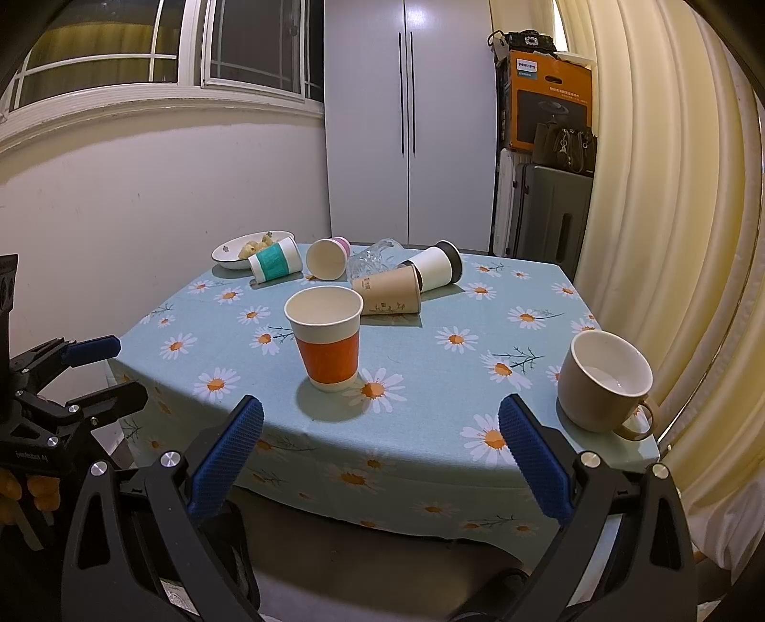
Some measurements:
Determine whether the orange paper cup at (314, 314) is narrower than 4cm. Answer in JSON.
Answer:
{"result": false}
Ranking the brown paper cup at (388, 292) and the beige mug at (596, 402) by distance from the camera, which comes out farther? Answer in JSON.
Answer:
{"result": "brown paper cup"}
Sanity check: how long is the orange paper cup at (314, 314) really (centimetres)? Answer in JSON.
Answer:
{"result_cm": 10.5}
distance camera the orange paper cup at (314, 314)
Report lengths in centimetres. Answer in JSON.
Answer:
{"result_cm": 29.7}
